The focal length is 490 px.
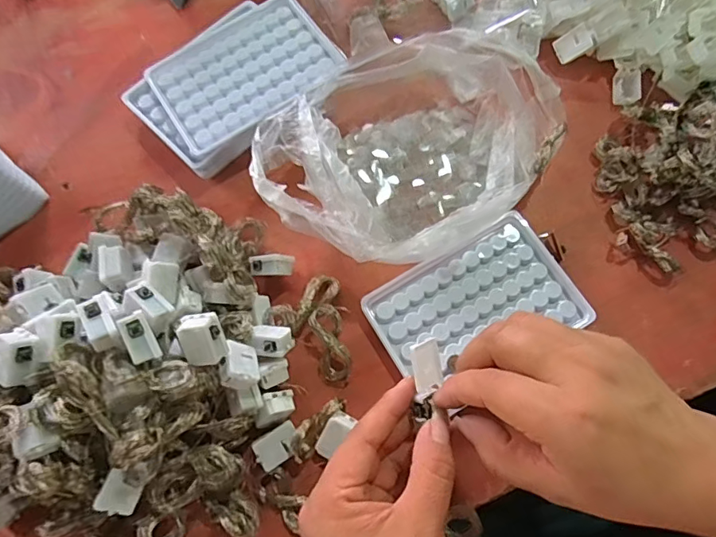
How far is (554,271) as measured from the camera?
0.326 meters

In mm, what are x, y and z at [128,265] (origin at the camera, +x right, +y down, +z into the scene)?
(-148, -2, 335)

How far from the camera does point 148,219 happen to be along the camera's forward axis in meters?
0.353

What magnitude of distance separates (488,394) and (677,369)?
0.567 ft

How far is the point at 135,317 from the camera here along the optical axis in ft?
0.862

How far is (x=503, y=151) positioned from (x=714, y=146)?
14.1 centimetres

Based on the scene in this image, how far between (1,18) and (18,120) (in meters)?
0.112

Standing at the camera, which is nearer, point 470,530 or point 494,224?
point 470,530

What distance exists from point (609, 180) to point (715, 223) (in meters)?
0.078

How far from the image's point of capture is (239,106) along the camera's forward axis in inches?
14.55

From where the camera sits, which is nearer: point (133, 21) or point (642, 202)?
point (642, 202)

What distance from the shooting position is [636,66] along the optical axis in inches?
14.60

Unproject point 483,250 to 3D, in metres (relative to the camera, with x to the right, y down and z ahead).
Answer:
(0.089, -0.012, 0.338)

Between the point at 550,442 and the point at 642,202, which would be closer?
the point at 550,442

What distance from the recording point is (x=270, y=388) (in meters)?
0.303

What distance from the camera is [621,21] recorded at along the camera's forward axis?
35.3 cm

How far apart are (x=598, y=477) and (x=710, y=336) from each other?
181mm

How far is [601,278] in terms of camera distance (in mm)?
334

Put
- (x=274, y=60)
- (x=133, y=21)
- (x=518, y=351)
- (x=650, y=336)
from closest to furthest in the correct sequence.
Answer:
(x=518, y=351) < (x=650, y=336) < (x=274, y=60) < (x=133, y=21)

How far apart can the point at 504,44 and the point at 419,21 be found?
0.116 metres

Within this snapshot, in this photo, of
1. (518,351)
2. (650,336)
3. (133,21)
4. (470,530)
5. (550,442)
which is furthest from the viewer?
(133,21)

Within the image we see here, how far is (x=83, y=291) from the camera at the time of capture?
34.5 centimetres

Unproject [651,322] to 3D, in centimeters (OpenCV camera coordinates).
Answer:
(20.3, 3.7, 32.1)
